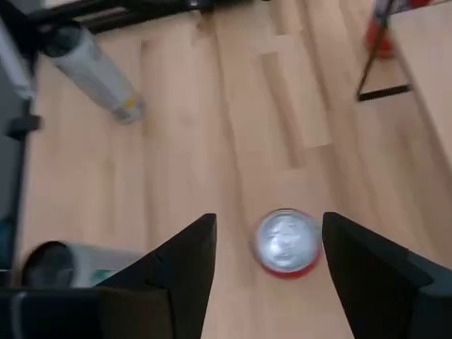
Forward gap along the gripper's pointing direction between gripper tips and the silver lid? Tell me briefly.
Around 132 millimetres to go.
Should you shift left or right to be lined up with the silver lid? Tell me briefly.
Right for the silver lid.
